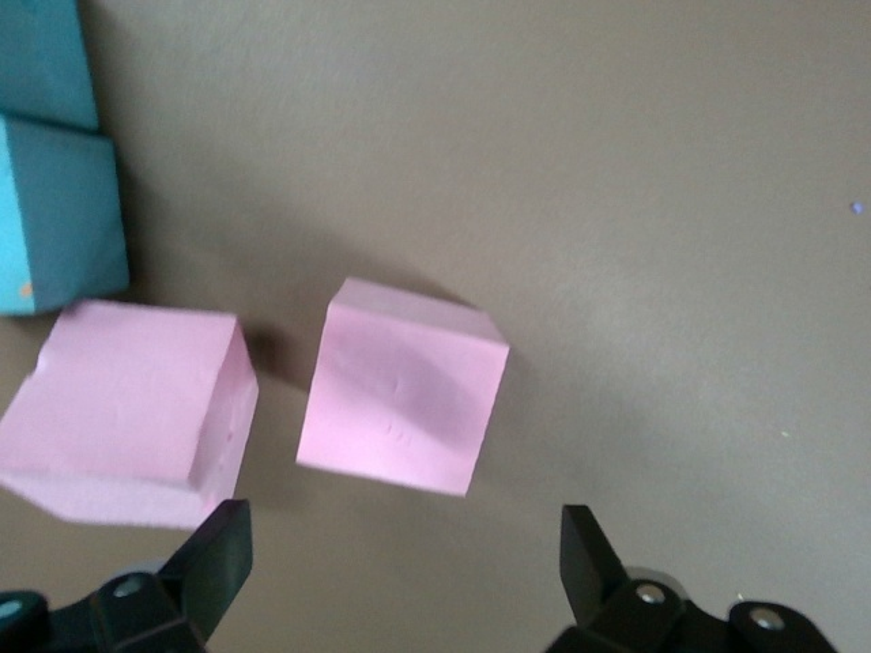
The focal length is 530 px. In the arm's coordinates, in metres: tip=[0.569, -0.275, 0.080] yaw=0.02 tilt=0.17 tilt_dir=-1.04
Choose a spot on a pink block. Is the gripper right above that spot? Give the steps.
Pink block: pixel (125, 429)
Where the gripper would land: (404, 488)
Offset right in the picture ≈ -0.088 m
Offset up in the picture ≈ 0.031 m
Picture right, in the arm's axes = (cos(yaw), sin(yaw)) = (cos(0.02), sin(0.02)) = (1.000, 0.020)
Picture up, in the arm's axes = (-sin(yaw), cos(yaw)) = (-0.020, 1.000)
Move = offset right × picture right + offset up × picture up = -0.088 × (1.000, 0.020) + 0.031 × (-0.020, 1.000) = (-0.089, 0.029) m
New position = tip + move = (0.569, -0.275) + (-0.089, 0.029) = (0.480, -0.246) m
Distance to move = √((-0.089)² + 0.029²) = 0.094 m
Lined up (within 0.02 m)? 0.094 ≥ 0.02, so no
